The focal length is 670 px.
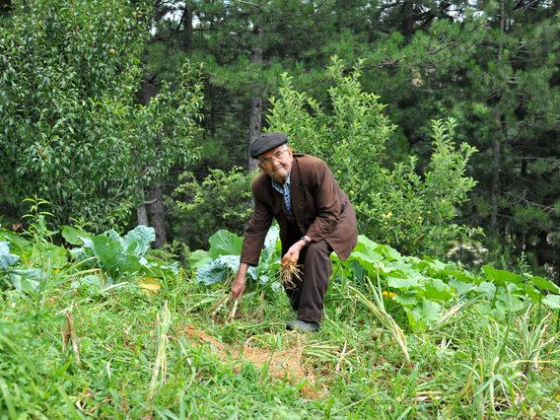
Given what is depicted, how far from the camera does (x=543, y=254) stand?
1310cm

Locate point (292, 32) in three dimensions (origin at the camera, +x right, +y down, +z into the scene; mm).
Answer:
(238, -3443, 12882)

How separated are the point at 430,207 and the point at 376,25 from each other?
759 centimetres

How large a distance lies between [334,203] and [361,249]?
93cm

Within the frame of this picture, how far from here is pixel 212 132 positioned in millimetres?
15628

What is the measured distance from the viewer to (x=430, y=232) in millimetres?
7609

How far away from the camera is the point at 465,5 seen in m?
12.5

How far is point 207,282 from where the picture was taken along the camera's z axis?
14.8 feet

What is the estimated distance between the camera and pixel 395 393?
10.2 feet

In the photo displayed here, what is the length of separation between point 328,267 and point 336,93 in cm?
448

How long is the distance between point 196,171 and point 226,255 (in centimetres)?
1119

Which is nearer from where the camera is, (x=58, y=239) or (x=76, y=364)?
(x=76, y=364)

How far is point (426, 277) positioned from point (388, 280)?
1.98 ft

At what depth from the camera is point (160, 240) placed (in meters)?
13.2

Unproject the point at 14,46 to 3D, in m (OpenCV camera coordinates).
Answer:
(-2.60, -1.60, 6.47)

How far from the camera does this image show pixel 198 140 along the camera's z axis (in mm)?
12870

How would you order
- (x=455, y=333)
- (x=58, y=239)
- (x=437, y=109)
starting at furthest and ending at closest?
1. (x=437, y=109)
2. (x=58, y=239)
3. (x=455, y=333)

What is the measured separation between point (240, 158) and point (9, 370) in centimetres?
1366

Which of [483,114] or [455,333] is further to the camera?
[483,114]

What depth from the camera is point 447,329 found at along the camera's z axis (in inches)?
162

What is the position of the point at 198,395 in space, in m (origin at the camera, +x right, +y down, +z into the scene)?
(-0.33, 0.76, 2.71)

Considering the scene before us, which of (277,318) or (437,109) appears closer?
(277,318)

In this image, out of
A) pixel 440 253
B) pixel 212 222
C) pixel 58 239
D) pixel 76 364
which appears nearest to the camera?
pixel 76 364
